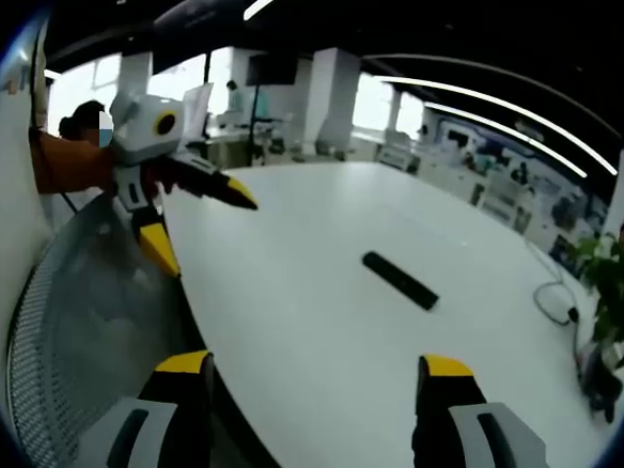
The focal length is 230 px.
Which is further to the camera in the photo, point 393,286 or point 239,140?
point 239,140

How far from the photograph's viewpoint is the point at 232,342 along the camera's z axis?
0.223m

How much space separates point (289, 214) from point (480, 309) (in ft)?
1.484

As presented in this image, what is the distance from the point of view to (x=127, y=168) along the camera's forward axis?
15.9 cm

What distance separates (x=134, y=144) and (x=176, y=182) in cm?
8.3

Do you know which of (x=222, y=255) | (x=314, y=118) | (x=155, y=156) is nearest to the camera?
(x=155, y=156)

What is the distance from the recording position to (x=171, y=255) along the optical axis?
0.497ft

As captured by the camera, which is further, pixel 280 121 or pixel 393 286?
pixel 280 121

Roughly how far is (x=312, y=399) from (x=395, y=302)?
0.632 feet

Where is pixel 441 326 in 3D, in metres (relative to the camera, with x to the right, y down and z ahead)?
(0.194, 0.135, 0.276)

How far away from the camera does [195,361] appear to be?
81 mm

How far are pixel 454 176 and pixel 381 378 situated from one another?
2.996m

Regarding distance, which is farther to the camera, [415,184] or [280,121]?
[280,121]

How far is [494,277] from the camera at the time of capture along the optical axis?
0.403 metres

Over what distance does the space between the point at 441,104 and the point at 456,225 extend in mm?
5432

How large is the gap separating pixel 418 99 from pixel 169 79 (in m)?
5.156

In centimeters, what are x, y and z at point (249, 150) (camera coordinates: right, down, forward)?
(-60.2, -81.7, 203.3)

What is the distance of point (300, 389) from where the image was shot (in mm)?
187

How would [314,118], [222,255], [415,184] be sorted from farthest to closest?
[314,118]
[415,184]
[222,255]

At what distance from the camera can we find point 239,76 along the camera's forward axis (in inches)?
112.67

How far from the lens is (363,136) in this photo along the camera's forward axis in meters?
3.512

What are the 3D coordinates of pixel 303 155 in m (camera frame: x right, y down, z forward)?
(-0.091, -0.904, 2.496)

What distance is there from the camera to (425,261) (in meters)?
0.424
